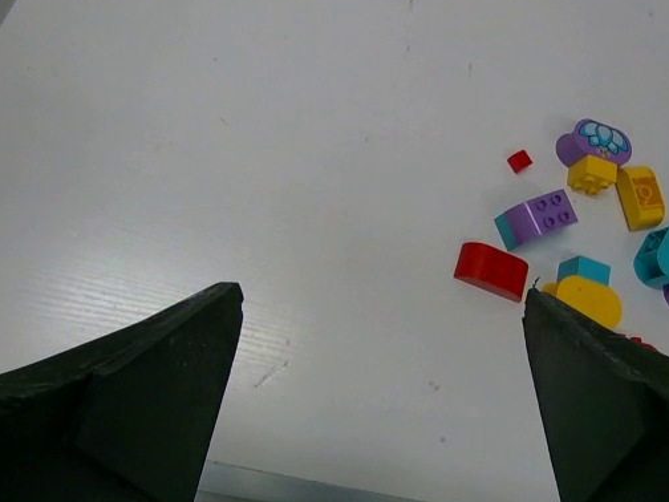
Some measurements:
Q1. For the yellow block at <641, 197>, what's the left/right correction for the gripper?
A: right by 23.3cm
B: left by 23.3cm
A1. A

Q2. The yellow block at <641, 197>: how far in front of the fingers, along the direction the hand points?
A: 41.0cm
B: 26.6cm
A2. B

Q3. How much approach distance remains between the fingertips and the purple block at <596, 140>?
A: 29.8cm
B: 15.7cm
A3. A

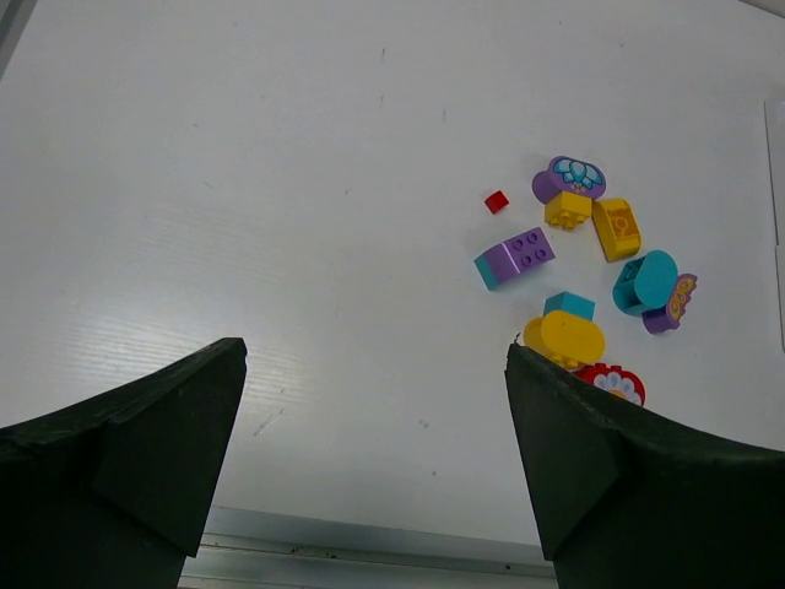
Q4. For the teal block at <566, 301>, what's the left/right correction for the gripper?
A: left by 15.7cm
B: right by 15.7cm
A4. B

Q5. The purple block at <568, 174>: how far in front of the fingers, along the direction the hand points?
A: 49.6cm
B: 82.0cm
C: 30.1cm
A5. C

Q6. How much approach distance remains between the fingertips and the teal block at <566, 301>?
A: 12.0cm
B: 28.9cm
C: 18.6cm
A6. C

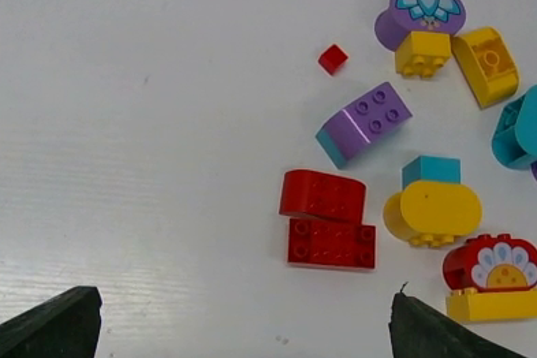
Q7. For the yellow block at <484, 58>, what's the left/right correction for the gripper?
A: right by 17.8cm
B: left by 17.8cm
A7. A

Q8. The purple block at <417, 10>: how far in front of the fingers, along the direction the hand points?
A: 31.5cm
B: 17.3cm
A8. A

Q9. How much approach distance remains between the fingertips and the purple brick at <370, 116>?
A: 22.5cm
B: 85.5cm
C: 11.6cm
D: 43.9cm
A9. A

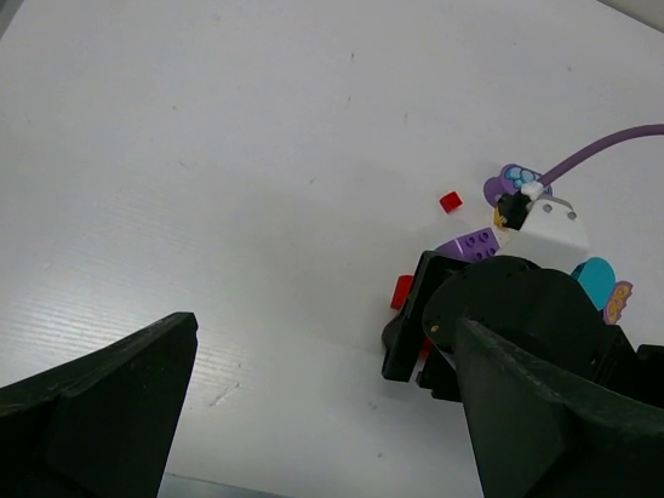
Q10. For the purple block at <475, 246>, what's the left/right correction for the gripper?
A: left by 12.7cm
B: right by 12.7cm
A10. B

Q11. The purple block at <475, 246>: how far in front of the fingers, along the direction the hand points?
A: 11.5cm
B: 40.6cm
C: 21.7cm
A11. C

